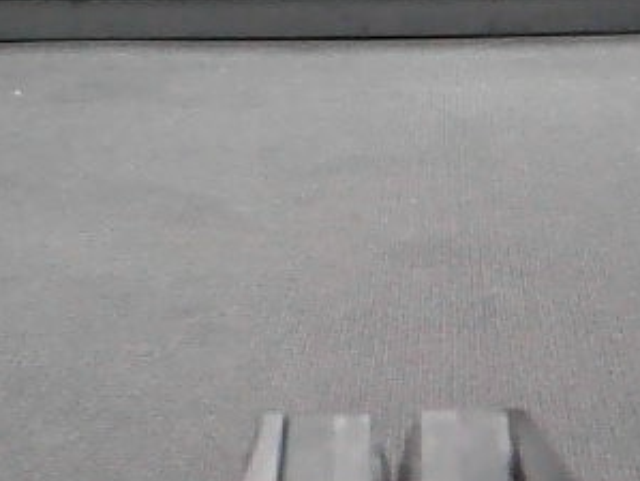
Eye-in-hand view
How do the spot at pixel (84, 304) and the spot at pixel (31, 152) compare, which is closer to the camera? spot at pixel (84, 304)
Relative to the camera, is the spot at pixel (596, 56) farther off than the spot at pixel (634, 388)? yes
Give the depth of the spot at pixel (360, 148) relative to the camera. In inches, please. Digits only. 27.4
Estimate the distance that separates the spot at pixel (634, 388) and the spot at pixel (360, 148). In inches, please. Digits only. 12.4
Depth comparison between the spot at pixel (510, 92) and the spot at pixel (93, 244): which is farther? spot at pixel (510, 92)
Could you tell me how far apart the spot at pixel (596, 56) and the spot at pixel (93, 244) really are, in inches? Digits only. 18.7
